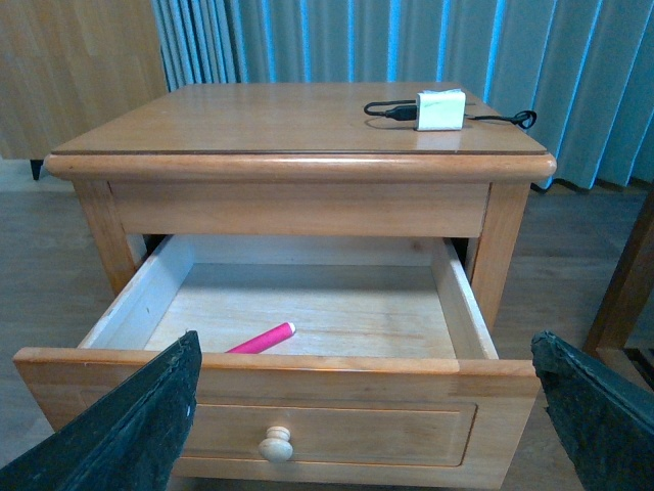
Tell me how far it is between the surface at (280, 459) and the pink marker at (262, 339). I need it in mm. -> approximately 148 mm
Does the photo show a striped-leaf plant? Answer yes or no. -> no
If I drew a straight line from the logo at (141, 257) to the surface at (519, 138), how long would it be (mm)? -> This image doesn't seem to have a logo in it.
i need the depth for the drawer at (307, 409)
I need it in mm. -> approximately 301 mm
